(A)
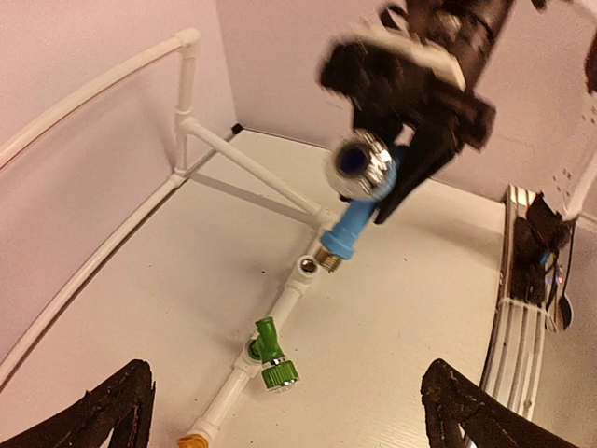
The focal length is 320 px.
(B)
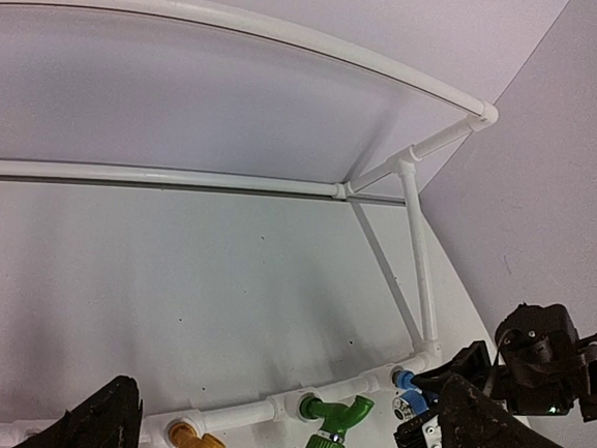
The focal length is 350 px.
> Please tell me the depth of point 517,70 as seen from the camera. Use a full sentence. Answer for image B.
As far as I can tell, point 517,70 is 64.7 cm from the camera.
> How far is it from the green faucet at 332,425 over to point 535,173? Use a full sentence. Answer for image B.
A string stretched from the green faucet at 332,425 to point 535,173 would measure 65.1 cm.
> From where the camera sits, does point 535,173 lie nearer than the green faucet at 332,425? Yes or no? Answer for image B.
no
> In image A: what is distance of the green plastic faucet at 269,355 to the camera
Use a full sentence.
The green plastic faucet at 269,355 lies at roughly 32.6 cm from the camera.
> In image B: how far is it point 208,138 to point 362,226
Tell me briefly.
The distance of point 208,138 from point 362,226 is about 36.0 cm.
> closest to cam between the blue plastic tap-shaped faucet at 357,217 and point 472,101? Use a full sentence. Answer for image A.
Measured from the camera, the closer of the blue plastic tap-shaped faucet at 357,217 and point 472,101 is point 472,101.
